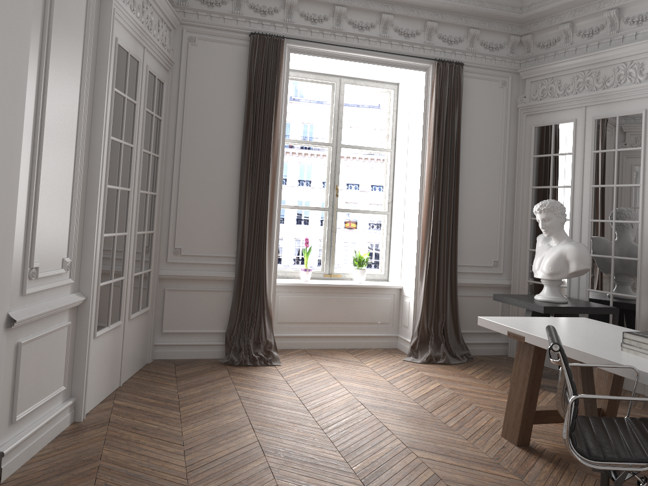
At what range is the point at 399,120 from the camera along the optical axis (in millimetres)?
6563

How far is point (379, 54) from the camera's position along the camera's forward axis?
5774 millimetres

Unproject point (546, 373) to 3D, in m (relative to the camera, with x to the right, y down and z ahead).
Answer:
(2.17, 1.26, 5.69)

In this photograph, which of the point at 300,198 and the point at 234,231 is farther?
the point at 300,198

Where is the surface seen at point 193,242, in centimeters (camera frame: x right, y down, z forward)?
(-123, -1, 541)

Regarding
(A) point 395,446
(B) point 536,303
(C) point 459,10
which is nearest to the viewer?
(A) point 395,446

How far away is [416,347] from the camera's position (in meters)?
5.91

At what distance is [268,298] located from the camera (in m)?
5.52

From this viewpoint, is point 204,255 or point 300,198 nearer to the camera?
point 204,255

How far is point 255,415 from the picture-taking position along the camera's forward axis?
403 cm

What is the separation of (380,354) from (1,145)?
173 inches

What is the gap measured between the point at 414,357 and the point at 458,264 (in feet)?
3.65

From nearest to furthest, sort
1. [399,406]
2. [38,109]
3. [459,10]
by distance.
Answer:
[38,109] → [399,406] → [459,10]

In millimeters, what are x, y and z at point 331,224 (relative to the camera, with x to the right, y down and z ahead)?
(88, -214, 6469)

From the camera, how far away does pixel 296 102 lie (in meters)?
9.22

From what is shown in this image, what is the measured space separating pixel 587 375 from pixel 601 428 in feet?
3.79

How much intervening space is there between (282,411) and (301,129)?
595cm

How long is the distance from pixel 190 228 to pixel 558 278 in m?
3.36

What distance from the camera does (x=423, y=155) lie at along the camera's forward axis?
6.01m

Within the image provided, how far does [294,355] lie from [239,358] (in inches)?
26.4

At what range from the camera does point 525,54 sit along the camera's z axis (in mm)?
6163

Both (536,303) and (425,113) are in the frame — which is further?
(425,113)

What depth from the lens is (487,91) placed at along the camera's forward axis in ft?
20.3
